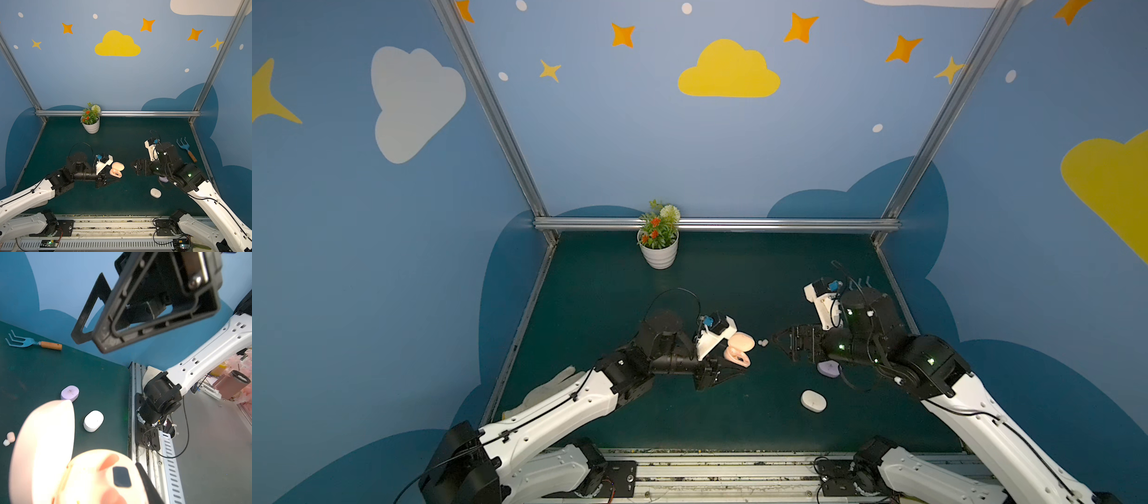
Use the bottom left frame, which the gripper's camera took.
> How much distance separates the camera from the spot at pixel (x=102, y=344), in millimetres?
approx. 94 mm
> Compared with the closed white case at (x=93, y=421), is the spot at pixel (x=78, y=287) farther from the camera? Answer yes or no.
yes
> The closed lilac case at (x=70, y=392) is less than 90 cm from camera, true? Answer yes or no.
yes
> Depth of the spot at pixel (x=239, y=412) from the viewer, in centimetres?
approx. 77.0 cm
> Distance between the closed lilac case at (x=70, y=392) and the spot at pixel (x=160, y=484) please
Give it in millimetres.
approx. 314 mm
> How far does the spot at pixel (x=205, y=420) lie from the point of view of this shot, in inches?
approx. 23.8 in
